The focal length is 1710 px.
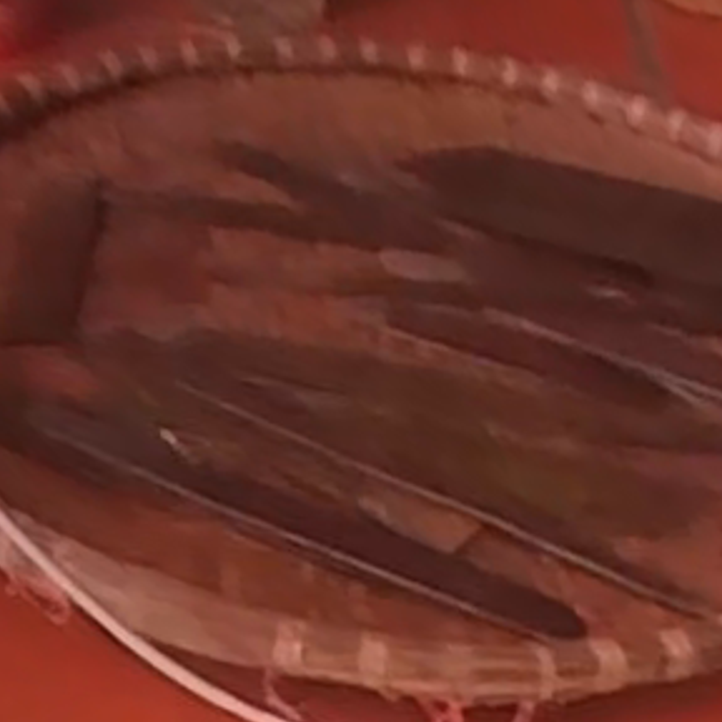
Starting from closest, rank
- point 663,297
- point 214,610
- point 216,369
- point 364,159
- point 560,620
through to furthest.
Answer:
1. point 214,610
2. point 560,620
3. point 216,369
4. point 663,297
5. point 364,159

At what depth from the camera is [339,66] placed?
26.50 inches

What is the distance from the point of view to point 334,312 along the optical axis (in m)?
0.541

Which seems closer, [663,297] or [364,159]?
[663,297]

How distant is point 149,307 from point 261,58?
0.559 ft

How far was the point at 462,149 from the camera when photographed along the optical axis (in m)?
0.642

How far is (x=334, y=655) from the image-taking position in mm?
374

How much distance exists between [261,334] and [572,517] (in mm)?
114

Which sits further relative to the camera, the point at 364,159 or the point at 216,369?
the point at 364,159

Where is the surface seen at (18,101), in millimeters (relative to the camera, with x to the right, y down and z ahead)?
(-120, -91, 602)

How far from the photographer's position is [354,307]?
543mm

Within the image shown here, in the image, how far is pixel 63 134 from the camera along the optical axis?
2.026 ft

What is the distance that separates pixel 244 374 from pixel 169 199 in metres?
0.112

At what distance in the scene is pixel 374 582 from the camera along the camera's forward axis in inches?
16.94

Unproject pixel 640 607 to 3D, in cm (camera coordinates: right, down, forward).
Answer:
(7.1, 6.3, 43.6)

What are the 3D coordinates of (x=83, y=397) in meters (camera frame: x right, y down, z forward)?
(-0.079, 0.010, 0.484)

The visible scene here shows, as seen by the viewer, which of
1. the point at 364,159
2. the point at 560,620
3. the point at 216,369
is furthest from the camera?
the point at 364,159

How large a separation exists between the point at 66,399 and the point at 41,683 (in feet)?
0.350

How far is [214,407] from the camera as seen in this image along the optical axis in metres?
0.486

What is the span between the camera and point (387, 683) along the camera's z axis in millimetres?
374

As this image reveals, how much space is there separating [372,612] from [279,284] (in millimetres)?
160

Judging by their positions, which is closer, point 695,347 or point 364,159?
point 695,347

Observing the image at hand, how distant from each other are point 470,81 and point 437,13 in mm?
128
